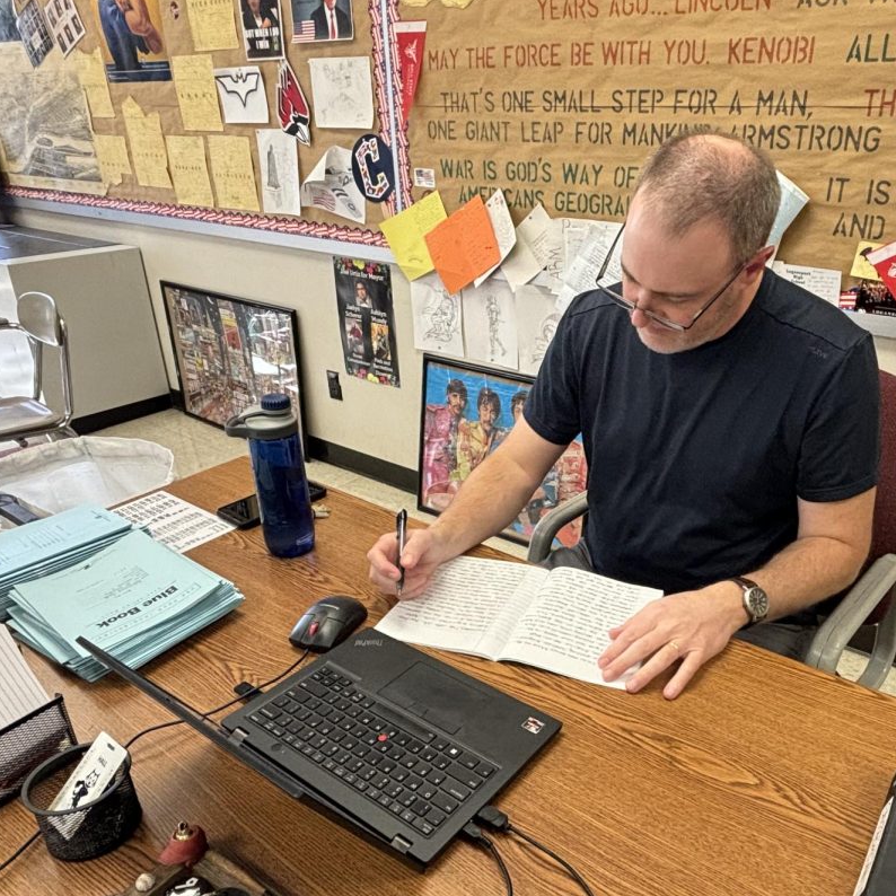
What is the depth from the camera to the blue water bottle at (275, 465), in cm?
109.1
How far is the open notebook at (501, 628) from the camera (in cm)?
101.2
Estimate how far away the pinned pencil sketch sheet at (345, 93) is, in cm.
232.0
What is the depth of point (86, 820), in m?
0.688
